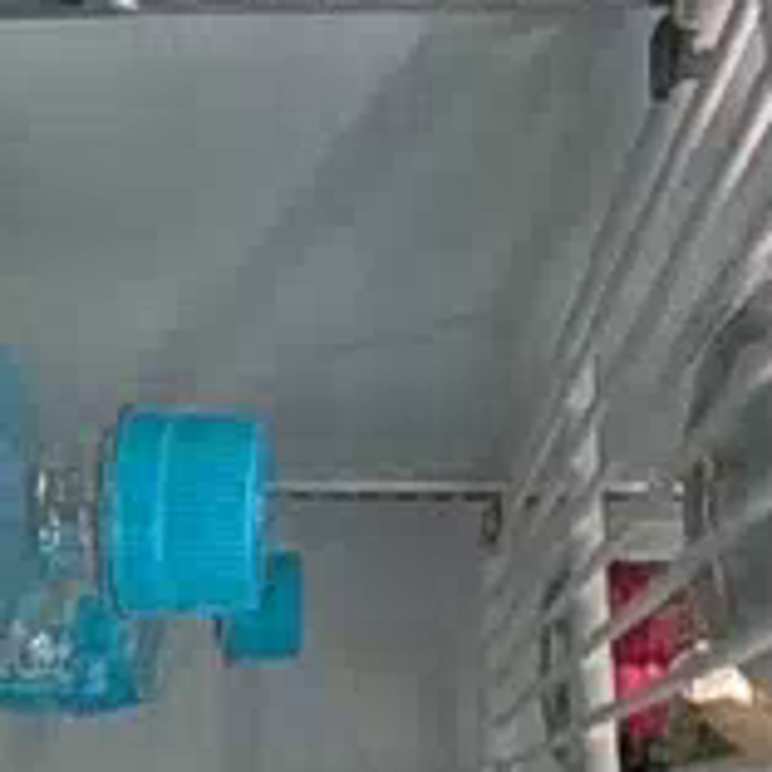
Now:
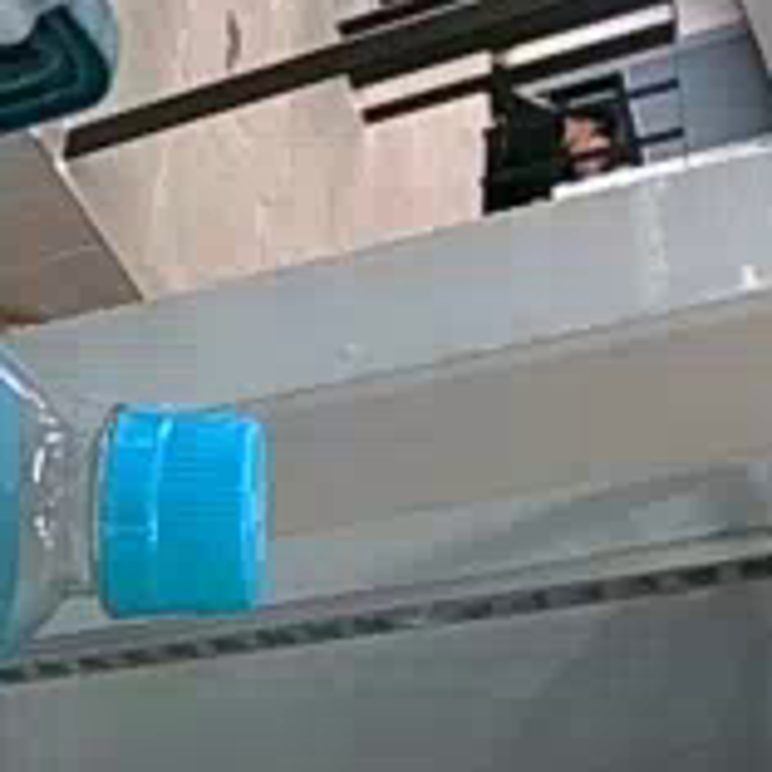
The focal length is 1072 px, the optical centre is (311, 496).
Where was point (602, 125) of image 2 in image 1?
out of view
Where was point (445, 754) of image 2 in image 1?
[148, 287]
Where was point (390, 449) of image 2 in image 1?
out of view
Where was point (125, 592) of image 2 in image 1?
moved
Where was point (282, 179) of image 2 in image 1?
out of view
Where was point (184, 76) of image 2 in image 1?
out of view
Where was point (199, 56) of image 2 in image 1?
out of view
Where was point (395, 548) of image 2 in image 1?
out of view
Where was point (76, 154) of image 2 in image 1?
out of view
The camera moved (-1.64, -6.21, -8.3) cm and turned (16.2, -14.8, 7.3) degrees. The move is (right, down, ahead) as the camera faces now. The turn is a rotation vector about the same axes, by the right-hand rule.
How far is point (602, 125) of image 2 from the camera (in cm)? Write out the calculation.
Match in image 1: out of view, so can't triangulate
Estimated depth ≈ 461.0 cm
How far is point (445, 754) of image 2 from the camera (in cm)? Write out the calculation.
Match in image 1: (148, 287)
Lens distortion: small
Without the rotation = (148, 287) rotated by (-16.2, 14.8, -7.3) degrees = (423, 598)
Disparity in y = 598 - 754 = -156 px
Pixels from centre = 598 - 496 = 102 px
Depth = (focal length × move down - pixels from centre × move ahead) / disparity = (1072 × (-6.21) - 102 × (-8.3)) / (-156) = (-6657.12 - (-846.6)) / (-156) = -5810.52 / (-156) = 37.2 cm
